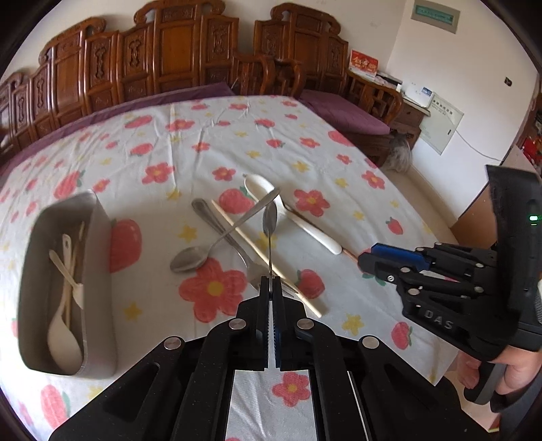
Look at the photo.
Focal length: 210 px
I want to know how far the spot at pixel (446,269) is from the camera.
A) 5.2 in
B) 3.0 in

A) 5.2 in

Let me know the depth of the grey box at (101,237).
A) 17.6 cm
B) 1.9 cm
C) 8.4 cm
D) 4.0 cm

A) 17.6 cm

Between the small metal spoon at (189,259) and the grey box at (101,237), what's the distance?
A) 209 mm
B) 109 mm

B) 109 mm

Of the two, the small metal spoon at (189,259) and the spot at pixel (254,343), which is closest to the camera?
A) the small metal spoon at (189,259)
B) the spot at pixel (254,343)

B) the spot at pixel (254,343)

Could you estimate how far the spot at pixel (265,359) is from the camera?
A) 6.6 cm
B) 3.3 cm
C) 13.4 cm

A) 6.6 cm

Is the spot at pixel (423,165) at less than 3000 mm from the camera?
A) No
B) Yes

B) Yes

